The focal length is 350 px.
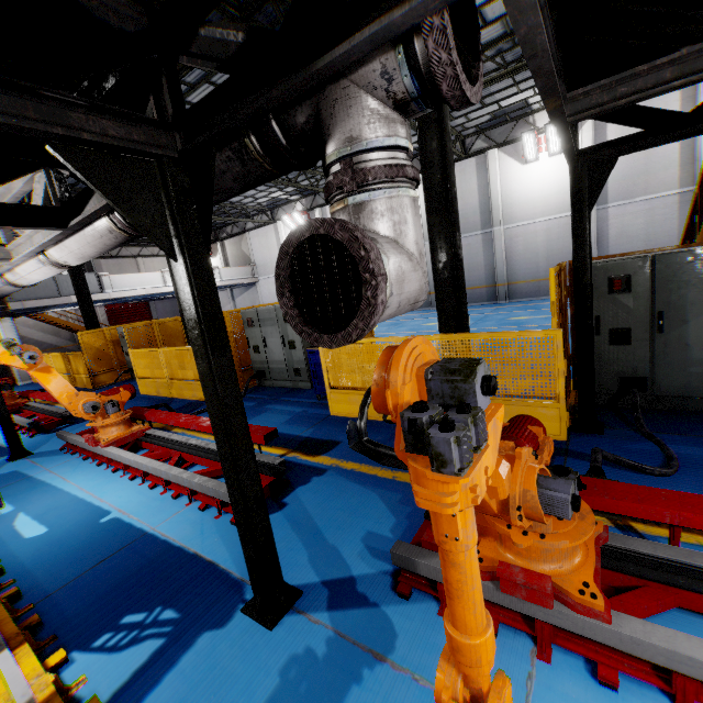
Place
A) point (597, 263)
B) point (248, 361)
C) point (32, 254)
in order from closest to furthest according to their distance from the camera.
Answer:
point (32, 254), point (597, 263), point (248, 361)

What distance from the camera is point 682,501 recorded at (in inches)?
97.3

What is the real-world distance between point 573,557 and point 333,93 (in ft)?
10.0

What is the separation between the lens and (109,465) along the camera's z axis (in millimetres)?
6234

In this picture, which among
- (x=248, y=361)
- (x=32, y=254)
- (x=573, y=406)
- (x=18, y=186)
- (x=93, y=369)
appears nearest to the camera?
(x=18, y=186)

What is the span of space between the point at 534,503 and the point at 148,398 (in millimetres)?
11433

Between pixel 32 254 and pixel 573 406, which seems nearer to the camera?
pixel 32 254

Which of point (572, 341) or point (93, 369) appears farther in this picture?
point (93, 369)

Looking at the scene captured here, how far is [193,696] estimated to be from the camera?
2.30 meters

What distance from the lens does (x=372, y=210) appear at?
5.74 feet

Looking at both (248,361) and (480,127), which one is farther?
(480,127)

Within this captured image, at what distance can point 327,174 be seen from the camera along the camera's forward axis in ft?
6.22

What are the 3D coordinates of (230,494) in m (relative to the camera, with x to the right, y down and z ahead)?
(-0.92, 1.09, 2.67)

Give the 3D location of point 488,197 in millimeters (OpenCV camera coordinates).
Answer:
(7410, -8363, 19047)

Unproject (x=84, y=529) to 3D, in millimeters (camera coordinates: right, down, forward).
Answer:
(-3332, 2224, 4379)

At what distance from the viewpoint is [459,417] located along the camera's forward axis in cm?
121

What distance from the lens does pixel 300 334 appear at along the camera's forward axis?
1.75 metres

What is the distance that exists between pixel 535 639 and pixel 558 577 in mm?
515

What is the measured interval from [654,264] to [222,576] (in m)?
6.34

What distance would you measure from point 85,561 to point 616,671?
4.75 m

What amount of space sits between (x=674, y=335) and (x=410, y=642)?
5110 mm

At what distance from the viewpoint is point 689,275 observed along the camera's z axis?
4.53 metres

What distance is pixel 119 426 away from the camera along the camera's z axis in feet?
20.7
